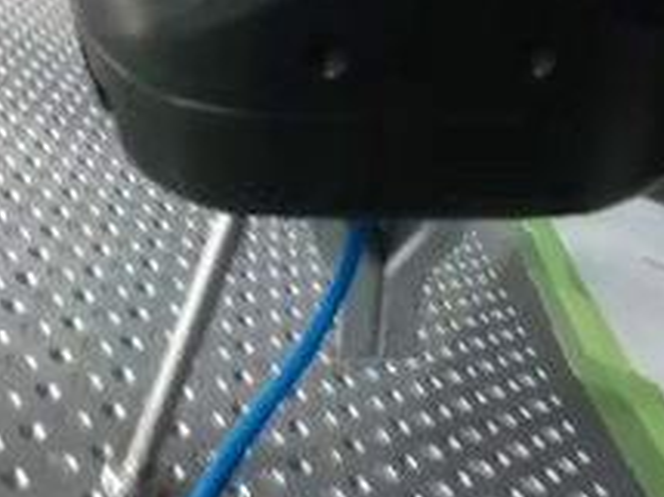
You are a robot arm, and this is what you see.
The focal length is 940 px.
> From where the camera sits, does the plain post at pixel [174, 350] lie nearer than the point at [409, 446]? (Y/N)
Y
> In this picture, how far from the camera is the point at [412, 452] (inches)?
Roughly 12.7 in
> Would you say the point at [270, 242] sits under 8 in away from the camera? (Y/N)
N
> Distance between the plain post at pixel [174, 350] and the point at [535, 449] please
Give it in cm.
Roughly 17.9 cm
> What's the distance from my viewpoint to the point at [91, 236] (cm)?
Roughly 37.0 cm
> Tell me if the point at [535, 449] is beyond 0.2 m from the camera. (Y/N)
Y
